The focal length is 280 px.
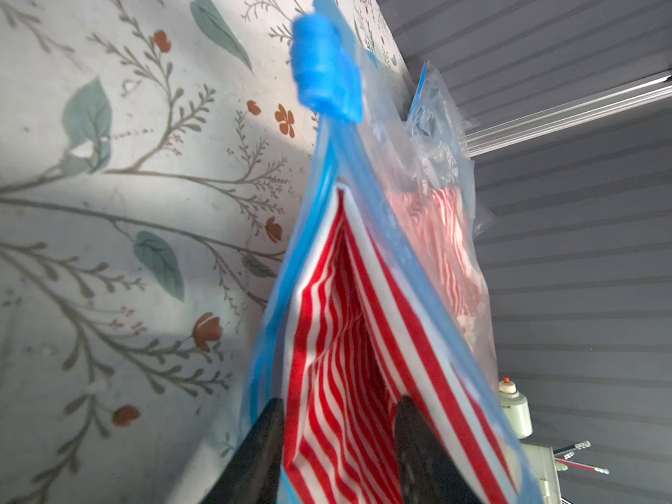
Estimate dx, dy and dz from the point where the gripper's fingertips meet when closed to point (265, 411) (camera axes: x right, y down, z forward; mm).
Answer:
(-22, -5, -10)

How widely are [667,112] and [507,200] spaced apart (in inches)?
11.35

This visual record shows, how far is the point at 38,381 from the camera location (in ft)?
0.211

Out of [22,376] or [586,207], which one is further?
[586,207]

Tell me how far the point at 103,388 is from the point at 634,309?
0.752 meters

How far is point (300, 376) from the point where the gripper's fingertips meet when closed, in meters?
0.017

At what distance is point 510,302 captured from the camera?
2.044 ft

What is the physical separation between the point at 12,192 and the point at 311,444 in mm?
109

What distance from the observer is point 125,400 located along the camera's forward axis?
77 mm

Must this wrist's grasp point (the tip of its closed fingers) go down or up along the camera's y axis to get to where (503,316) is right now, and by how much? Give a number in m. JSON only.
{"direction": "down", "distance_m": 0.085}

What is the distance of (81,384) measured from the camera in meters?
0.070

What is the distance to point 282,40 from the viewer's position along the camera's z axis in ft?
0.529

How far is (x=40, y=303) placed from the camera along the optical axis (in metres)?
0.066

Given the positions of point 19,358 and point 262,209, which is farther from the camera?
point 262,209

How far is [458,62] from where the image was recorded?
0.479m

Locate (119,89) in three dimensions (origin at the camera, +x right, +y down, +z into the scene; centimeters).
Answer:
(-6.6, -4.6, 8.6)

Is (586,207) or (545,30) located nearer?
(545,30)

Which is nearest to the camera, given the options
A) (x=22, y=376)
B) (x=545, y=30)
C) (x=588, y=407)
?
(x=22, y=376)

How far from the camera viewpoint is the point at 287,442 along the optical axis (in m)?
0.097

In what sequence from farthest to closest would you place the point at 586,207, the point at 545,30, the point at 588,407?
the point at 586,207 > the point at 588,407 > the point at 545,30

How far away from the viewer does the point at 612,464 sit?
19.81 inches

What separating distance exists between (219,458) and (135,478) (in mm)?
27

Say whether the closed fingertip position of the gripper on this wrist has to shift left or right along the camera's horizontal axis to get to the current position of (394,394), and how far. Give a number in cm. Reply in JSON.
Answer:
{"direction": "right", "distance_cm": 1.8}

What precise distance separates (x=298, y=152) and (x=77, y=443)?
0.455 ft

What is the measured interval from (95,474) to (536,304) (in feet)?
2.353

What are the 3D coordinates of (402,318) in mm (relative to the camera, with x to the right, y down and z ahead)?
(20, 19, 85)

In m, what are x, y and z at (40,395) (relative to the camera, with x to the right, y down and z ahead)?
(-0.067, 0.030, 0.064)
